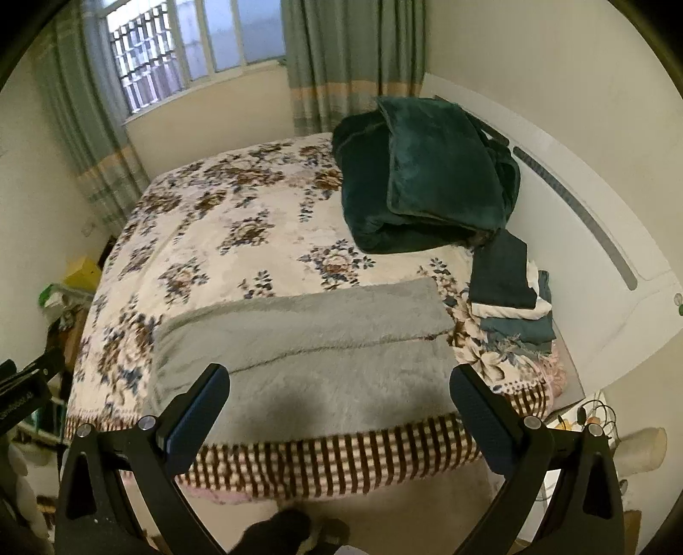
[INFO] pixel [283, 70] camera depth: 119.8 centimetres
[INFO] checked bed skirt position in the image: [342, 457]
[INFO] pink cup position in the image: pink cup not found
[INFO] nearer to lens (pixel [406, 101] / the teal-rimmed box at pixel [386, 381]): teal-rimmed box not visible
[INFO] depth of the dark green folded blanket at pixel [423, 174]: 66.7 centimetres
